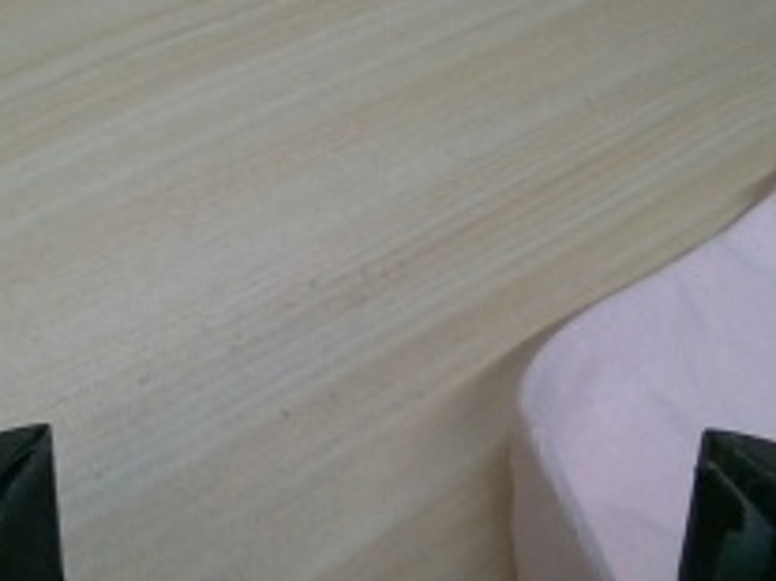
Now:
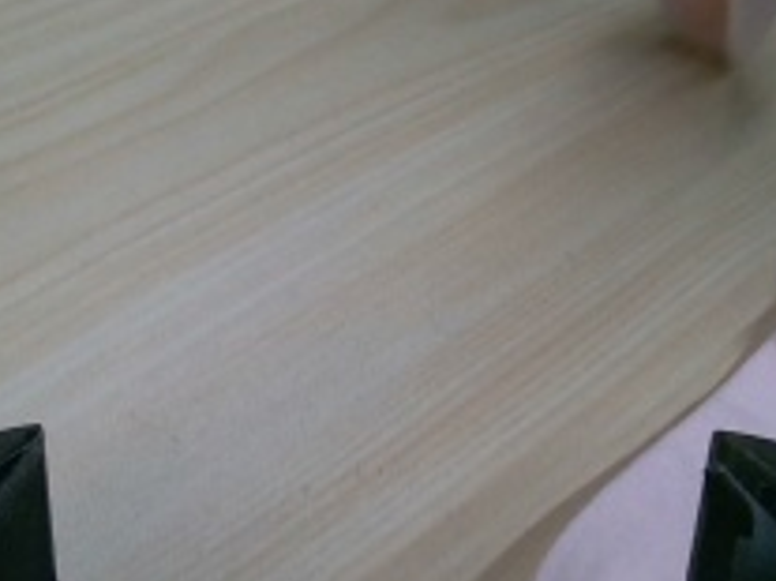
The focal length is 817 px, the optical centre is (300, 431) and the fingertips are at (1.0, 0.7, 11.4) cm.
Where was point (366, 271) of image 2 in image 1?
[385, 94]
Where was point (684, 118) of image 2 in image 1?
out of view
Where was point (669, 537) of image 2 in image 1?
[658, 360]
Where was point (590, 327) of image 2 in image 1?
[601, 167]
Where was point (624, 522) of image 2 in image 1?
[619, 334]
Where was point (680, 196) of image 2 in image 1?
[704, 57]
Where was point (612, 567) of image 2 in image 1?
[605, 371]
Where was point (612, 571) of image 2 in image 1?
[605, 375]
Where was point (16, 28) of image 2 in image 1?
out of view
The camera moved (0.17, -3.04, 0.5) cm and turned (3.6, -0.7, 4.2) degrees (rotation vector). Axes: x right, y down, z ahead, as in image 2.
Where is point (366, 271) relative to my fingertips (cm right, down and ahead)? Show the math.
In image 1: (385, 94)
Lens distortion: small
With the camera's turn undone = (385, 94) rotated by (-3.6, 0.7, -4.2) degrees = (370, 147)
Shift in y = 147 − 271 = -124 px
Pixels from centre = 147 − 431 = -284 px
Depth = (focal length × move down − pixels from centre × move ahead) ÷ shift = (817 × (-3.04) − (-284) × 0.5) ÷ (-124) = (-2483.68 − (-142)) ÷ (-124) = -2341.68 ÷ (-124) = 18.9 cm
Right of the camera = (x − centre x) × depth ÷ focal length = (366 − 300) × 18.9 ÷ 817 = 1.5 cm
Down from the camera = (y − centre y) × depth ÷ focal length = (271 − 431) × 18.9 ÷ 817 = -3.7 cm
From the fingertips = (right, down, depth) − fingertips = (1.5, -3.7, 18.9) − (1.0, 0.7, 11.4) = (0.5, -4.4, 7.5) cm
Would the fingertips close on that exact spot? no
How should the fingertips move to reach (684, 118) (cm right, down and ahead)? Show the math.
In image 1: out of view, so can't triangulate
Depth by eye ≈ 22.6 cm
Right of the camera ≈ 10.7 cm
Down from the camera ≈ -8.8 cm
From the fingertips = (right, down, depth) − fingertips = (10.7, -8.8, 22.6) − (1.0, 0.7, 11.4) = (9.7, -9.5, 11.2) cm
Would the fingertips close on that exact spot? no
